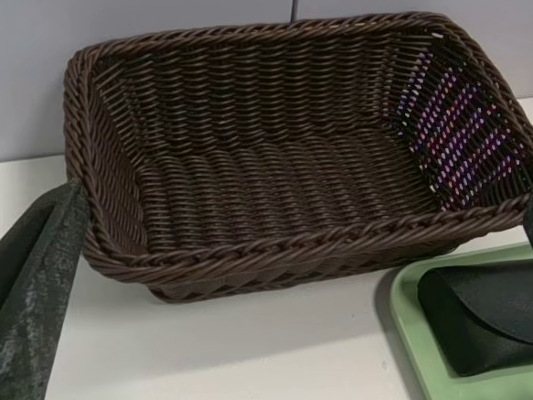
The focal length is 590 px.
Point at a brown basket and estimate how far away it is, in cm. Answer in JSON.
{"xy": [298, 152], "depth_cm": 49.1}
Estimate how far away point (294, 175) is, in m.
0.476
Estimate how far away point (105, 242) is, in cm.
32.1
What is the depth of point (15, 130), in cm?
46.4
